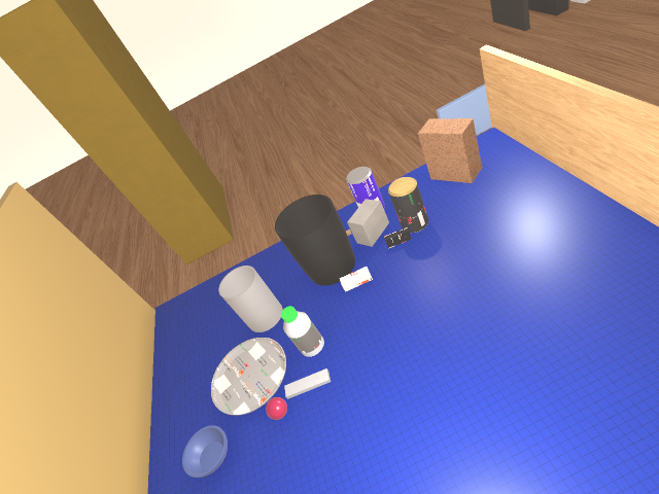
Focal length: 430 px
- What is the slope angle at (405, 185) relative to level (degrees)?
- 1°
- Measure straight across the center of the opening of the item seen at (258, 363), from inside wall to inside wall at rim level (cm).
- 17.1 cm
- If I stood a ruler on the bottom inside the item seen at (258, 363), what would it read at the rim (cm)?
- 1.1 cm
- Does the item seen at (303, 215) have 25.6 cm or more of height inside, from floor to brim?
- no
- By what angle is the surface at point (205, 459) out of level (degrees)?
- 1°
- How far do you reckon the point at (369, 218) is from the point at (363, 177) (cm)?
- 10.6 cm
